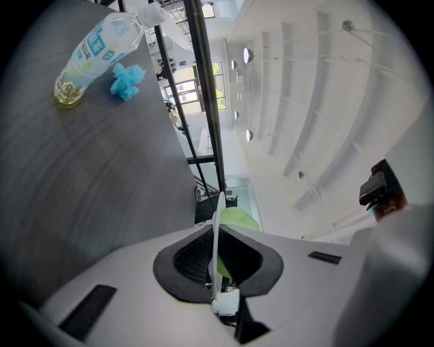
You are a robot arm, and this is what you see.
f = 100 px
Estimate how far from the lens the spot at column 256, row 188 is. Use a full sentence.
The spot at column 256, row 188 has a depth from the camera of 458.1 centimetres.
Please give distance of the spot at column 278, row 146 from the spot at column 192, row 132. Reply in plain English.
Straight-line distance, the spot at column 278, row 146 to the spot at column 192, row 132: 475.8 centimetres.
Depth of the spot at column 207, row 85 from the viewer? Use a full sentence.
From where the picture was taken, the spot at column 207, row 85 is about 46.4 centimetres away.
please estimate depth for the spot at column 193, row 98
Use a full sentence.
The distance from the camera to the spot at column 193, row 98 is 516.7 centimetres.
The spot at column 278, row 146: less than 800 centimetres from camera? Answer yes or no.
Yes.
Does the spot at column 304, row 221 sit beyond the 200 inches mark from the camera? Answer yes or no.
No.
